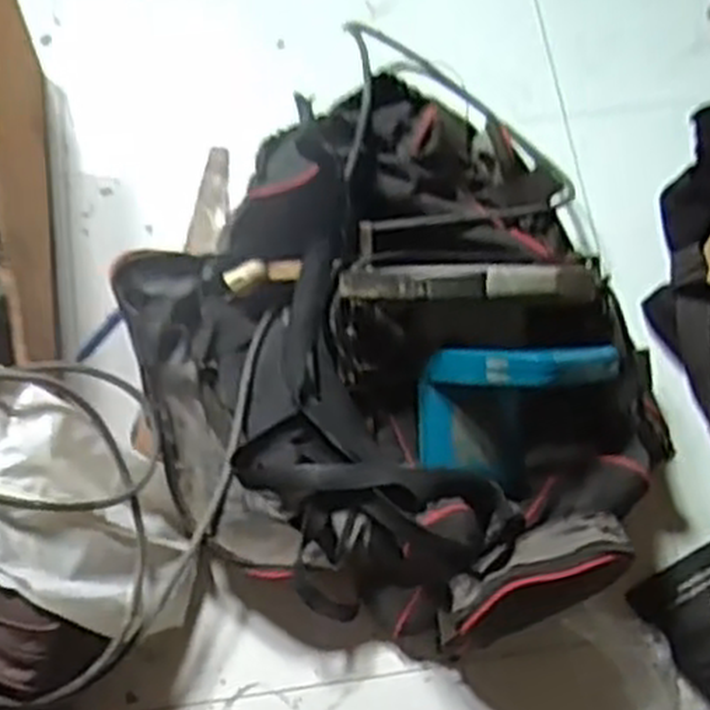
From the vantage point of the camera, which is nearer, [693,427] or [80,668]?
[80,668]

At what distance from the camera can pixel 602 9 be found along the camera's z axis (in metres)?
1.237

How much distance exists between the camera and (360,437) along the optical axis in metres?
0.963

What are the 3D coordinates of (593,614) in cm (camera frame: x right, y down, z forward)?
(22.6, 24.6, 95.8)

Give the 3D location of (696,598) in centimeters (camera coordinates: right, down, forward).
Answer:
(33.9, 24.2, 100.5)

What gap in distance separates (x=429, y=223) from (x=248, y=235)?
0.601 feet

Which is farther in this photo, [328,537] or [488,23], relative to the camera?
[488,23]

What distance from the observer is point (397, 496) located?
2.891ft

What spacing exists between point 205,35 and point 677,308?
638 mm

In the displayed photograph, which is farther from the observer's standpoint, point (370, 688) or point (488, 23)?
point (488, 23)

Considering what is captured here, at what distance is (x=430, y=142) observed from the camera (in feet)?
3.221

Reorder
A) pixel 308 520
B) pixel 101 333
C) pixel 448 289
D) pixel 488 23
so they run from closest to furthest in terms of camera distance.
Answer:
1. pixel 448 289
2. pixel 308 520
3. pixel 101 333
4. pixel 488 23

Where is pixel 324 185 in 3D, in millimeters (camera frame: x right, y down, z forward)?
(-30, -162, 947)

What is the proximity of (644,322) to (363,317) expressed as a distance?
1.063 ft

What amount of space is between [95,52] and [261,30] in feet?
0.659

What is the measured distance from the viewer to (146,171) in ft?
3.732

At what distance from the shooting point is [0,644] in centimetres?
80.4

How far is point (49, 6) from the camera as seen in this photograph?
3.900 feet

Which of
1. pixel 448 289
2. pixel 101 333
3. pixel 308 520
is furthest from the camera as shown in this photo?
pixel 101 333

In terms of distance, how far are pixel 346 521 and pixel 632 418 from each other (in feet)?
0.941

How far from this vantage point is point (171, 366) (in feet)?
3.312

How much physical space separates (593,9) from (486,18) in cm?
14.5

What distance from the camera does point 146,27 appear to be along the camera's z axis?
119.7 cm
